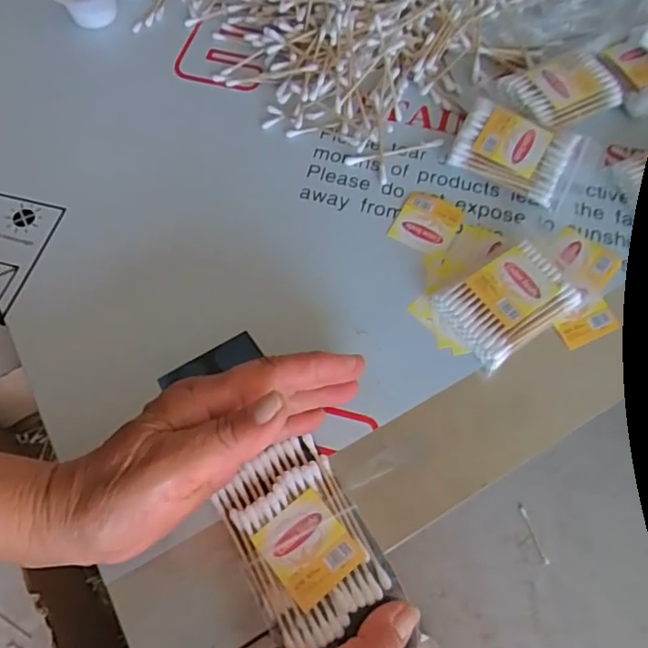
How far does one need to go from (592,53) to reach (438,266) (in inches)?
8.79

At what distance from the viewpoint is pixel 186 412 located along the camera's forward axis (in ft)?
0.774

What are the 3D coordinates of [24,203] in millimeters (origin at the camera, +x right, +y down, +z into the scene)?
(-200, -81, 367)

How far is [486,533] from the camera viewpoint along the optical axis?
0.723 meters

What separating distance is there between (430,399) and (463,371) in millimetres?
28

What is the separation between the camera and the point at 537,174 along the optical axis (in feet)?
1.198

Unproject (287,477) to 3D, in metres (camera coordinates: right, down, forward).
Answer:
(-0.019, 0.081, 0.289)

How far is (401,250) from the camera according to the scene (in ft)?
1.192

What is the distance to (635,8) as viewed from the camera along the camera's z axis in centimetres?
40.9

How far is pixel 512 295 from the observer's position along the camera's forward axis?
1.078 ft

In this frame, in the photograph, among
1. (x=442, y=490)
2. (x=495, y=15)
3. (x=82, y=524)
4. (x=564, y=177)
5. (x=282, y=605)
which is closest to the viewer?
(x=82, y=524)

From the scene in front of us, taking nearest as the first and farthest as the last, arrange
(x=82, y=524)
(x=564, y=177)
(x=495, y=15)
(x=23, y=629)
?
(x=82, y=524) → (x=564, y=177) → (x=495, y=15) → (x=23, y=629)

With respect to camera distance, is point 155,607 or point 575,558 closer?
point 155,607

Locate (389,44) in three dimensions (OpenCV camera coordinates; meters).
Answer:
(0.046, -0.199, 0.390)

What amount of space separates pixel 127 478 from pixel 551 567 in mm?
663

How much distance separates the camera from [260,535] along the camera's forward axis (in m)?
0.274

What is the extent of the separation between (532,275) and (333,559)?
199mm

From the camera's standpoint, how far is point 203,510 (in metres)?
0.288

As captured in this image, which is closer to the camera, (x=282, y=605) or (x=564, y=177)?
(x=282, y=605)

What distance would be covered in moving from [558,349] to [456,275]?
0.251ft

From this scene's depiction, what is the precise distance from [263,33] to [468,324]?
27.1 cm

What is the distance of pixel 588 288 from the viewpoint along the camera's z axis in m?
0.348

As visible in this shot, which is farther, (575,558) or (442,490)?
(575,558)
